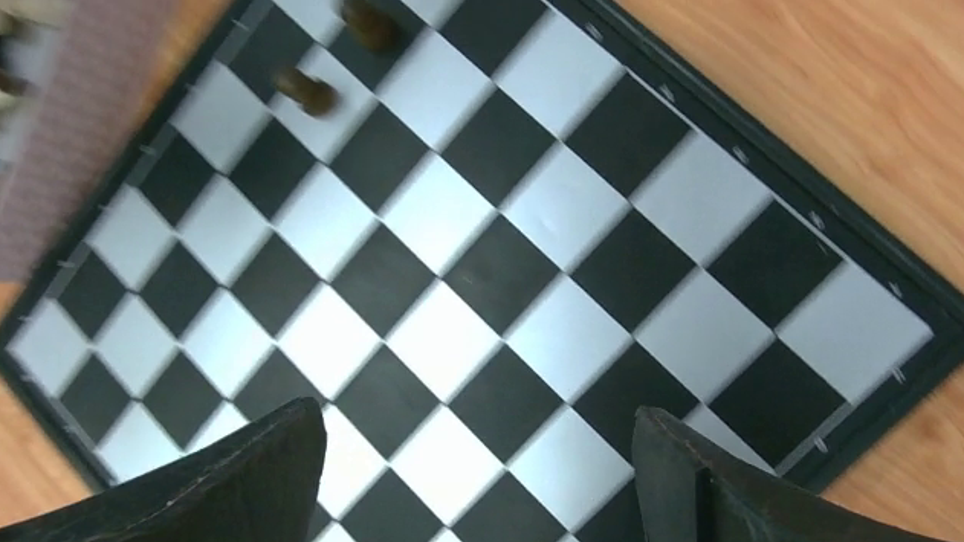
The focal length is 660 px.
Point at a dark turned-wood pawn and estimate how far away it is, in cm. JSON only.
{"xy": [312, 93], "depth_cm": 26.2}
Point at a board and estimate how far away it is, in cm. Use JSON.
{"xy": [501, 257], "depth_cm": 25.8}
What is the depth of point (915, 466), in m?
0.241
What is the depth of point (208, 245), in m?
0.291
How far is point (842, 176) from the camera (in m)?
0.246
